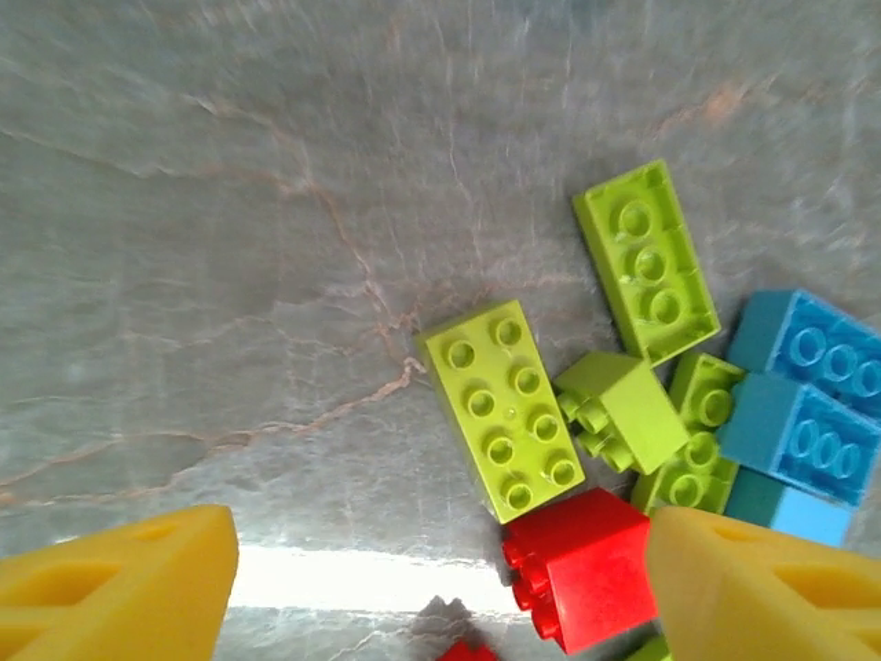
Question: Relative move from jaws to the lime green lego at [631, 221]?
a. 65 mm left, then 26 mm down, then 115 mm forward
b. 65 mm left, then 26 mm up, then 115 mm forward
c. 65 mm right, then 26 mm up, then 115 mm forward
d. 65 mm right, then 26 mm down, then 115 mm forward
Answer: c

Question: Measure the gap from the fingertips to the lime brick at [616, 405].
a. 88 mm
b. 186 mm
Answer: a

